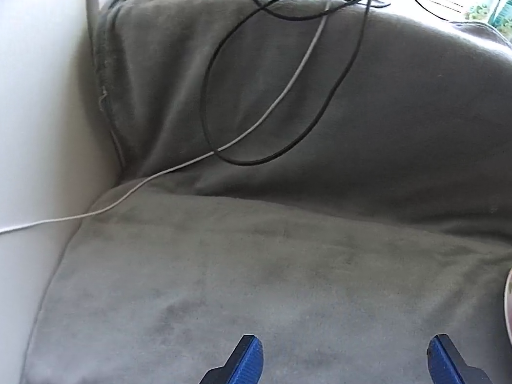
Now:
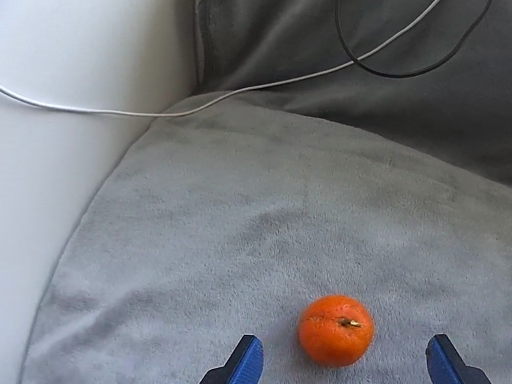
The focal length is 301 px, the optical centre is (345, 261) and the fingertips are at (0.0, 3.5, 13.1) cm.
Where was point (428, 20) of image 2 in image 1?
[302, 80]
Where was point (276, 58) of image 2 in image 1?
[177, 142]
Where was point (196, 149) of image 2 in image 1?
[117, 245]
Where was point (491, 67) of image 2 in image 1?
[373, 115]
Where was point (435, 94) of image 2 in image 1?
[323, 154]
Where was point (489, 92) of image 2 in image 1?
[379, 140]
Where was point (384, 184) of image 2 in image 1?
[276, 259]
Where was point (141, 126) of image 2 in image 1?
[73, 225]
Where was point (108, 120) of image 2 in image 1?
[44, 227]
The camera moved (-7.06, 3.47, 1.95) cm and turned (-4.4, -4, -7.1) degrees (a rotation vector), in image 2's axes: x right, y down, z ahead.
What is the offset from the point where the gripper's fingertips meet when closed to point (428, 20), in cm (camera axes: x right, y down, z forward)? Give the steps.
Same point in image 1: (302, 80)
Lens distortion: too large to triangulate
Depth ≈ 18.4 cm
Right of the camera ≈ 6.9 cm
Down from the camera ≈ -20.1 cm
From the fingertips = (right, down, depth) - fingertips = (6.9, -20.1, 18.4) - (0.0, 3.5, 13.1) = (6.9, -23.6, 5.3) cm
Is that point where the fingertips would close? no
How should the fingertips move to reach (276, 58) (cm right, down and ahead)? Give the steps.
Same point in image 1: (177, 142)
Lens distortion: too large to triangulate
Depth ≈ 23.7 cm
Right of the camera ≈ -6.7 cm
Down from the camera ≈ -19.7 cm
From the fingertips = (right, down, depth) - fingertips = (-6.7, -19.7, 23.7) - (0.0, 3.5, 13.1) = (-6.7, -23.2, 10.6) cm
Is that point where the fingertips would close? no
